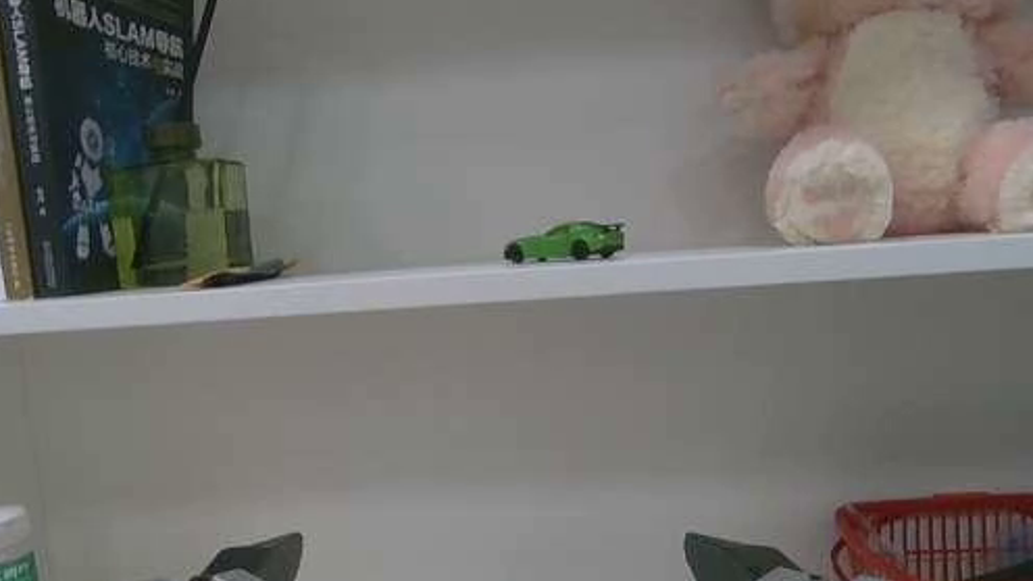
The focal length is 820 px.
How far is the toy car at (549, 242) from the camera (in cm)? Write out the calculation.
True span ≈ 7.8 cm
Edges: (506, 244), (622, 239)
Span in the image = √((622 − 506)² + (244 − 239)²) = 116 px
Distance = focal length × true span / span in the image = 820 × 7.8 / 116 = 55.1 cm
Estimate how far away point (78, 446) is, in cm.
76.1
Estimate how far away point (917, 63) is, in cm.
53.8
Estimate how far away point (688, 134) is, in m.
0.678
